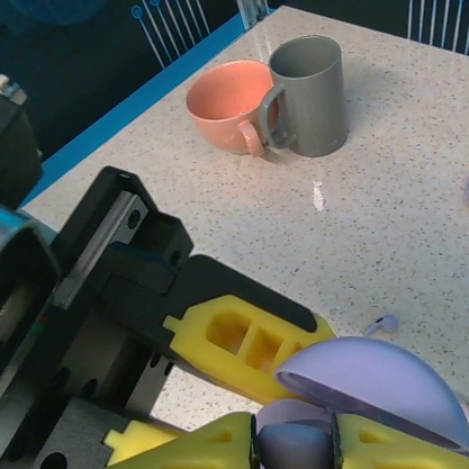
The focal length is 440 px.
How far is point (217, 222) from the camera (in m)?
0.530
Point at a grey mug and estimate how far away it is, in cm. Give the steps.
Position in the image: (306, 92)
Endpoints: (303, 37), (303, 154)
Apparent size = 154 - 37 = 117 px
Actual size ≈ 13.1 cm
Depth = focal length * actual size / apparent size = 440 * 13.1 / 117 = 49.3 cm
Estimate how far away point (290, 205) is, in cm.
52.0
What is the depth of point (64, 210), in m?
0.595
